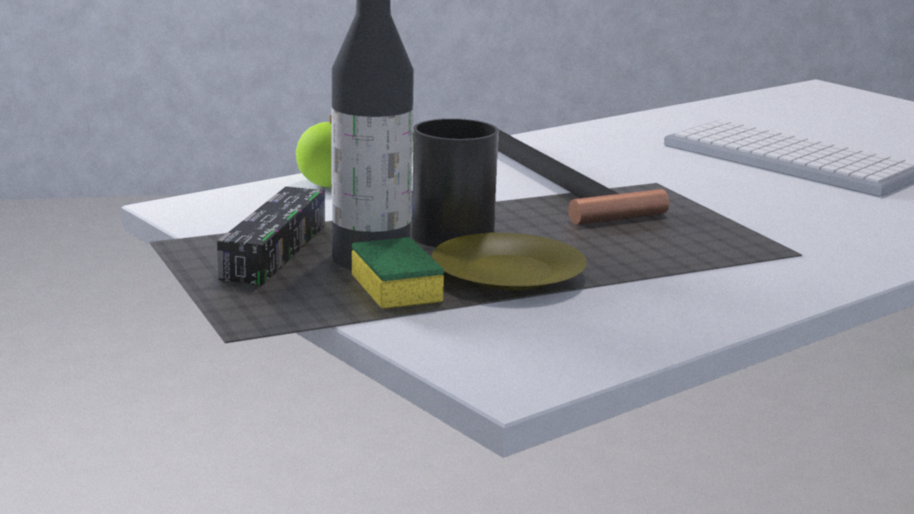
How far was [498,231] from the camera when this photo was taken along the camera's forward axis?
1.39m

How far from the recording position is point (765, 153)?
165.5 centimetres

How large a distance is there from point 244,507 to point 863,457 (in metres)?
1.23

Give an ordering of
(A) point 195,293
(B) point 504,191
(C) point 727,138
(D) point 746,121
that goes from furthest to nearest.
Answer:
(D) point 746,121 > (C) point 727,138 > (B) point 504,191 > (A) point 195,293

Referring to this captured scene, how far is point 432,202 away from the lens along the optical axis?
4.335 ft

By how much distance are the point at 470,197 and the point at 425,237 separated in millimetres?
64

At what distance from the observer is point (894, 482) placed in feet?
8.50

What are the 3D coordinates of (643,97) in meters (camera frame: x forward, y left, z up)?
(4.372, -0.608, 0.521)

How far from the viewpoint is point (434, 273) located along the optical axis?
1.18 m

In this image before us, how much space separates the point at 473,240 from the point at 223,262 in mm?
249

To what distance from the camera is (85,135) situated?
4.06m

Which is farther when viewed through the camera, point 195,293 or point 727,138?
point 727,138

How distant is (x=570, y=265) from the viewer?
1265mm

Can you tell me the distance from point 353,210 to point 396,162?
2.40 inches

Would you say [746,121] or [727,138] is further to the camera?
[746,121]

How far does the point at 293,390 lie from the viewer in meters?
2.89

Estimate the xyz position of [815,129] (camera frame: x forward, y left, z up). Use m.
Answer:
(1.844, -0.493, 0.176)

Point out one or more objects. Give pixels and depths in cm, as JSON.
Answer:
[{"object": "sponge", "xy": [397, 273], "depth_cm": 117.3}, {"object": "box", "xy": [270, 235], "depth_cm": 123.5}]
